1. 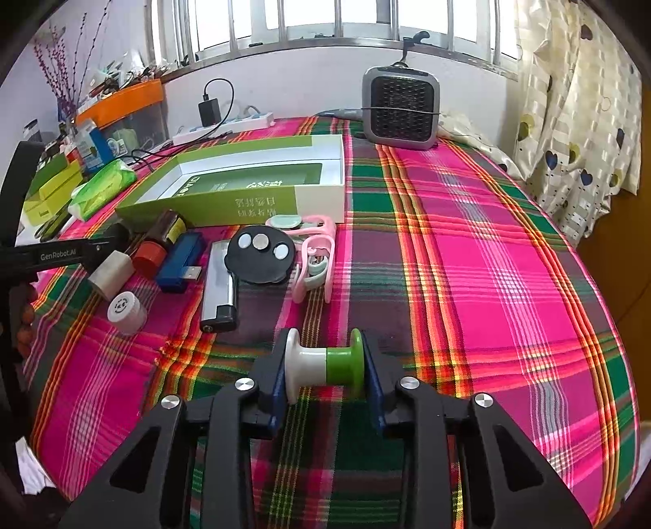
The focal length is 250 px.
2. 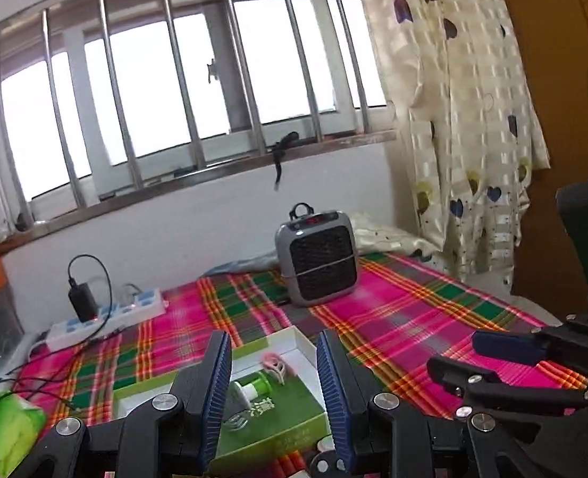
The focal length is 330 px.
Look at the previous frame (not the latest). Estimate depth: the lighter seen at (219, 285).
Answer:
0.148 metres
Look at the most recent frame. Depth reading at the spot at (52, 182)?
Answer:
0.644 metres
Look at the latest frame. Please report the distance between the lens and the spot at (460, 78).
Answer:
0.685 metres
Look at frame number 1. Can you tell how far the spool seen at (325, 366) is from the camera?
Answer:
0.097 metres
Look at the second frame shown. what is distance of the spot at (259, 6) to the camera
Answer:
0.679 metres
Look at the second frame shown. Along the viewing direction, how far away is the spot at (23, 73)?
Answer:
0.528 metres
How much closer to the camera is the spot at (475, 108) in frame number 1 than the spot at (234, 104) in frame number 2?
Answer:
0.282 metres
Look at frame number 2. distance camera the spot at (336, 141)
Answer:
0.740 metres
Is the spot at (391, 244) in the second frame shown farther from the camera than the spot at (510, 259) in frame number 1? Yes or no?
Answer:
yes
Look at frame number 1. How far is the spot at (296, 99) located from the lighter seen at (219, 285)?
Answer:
0.583 metres
